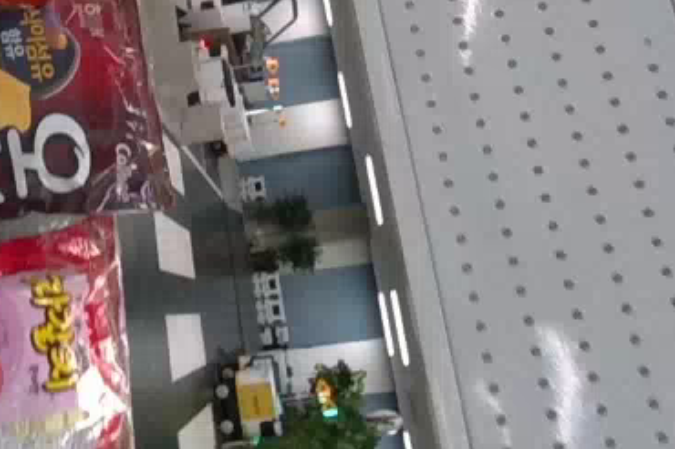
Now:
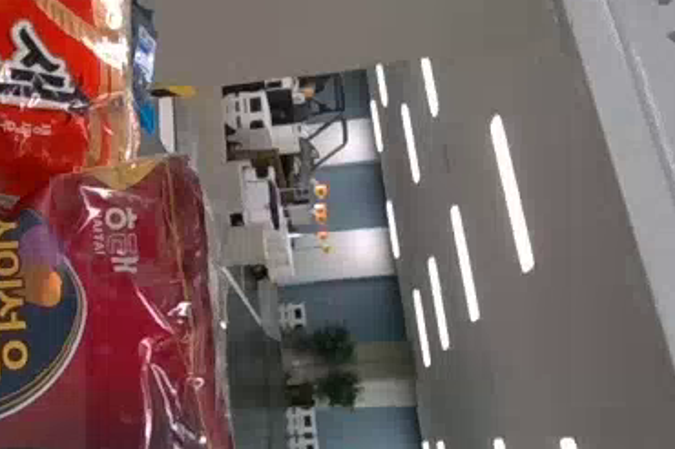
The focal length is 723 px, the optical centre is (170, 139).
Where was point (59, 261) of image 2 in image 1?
[63, 30]
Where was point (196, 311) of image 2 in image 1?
[136, 53]
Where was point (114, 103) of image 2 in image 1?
out of view
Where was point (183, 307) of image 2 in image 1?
[129, 52]
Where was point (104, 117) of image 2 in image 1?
out of view
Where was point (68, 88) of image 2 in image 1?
out of view
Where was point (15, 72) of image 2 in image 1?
out of view
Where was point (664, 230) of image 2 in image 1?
out of view
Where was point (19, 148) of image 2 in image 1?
out of view
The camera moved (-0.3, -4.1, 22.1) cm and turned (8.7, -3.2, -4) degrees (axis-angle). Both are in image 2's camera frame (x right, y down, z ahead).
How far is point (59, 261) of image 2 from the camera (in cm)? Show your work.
Match in image 1: (63, 30)
Lens distortion: small
Corrected for the turn = (63, 30) rotated by (-8.7, 3.2, 4) degrees = (109, 135)
Disparity in y = 135 - 261 = -126 px
Pixels from centre = 135 - 139 = -4 px
Depth = (focal length * move down - pixels from centre * move ahead) / disparity = (723 * (-4.1) - (-4) * 22.1) / (-126) = (-2964.3 - (-88.4)) / (-126) = -2875.9 / (-126) = 22.8 cm
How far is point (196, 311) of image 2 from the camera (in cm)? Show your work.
Match in image 1: (136, 53)
Lens distortion: small
Corrected for the turn = (136, 53) rotated by (-8.7, 3.2, 4) degrees = (179, 162)
Disparity in y = 162 - 311 = -149 px
Pixels from centre = 162 - 139 = 23 px
Depth = (focal length * move down - pixels from centre * move ahead) / disparity = (723 * (-4.1) - 23 * 22.1) / (-149) = (-2964.3 - 508.3) / (-149) = -3472.6 / (-149) = 23.3 cm
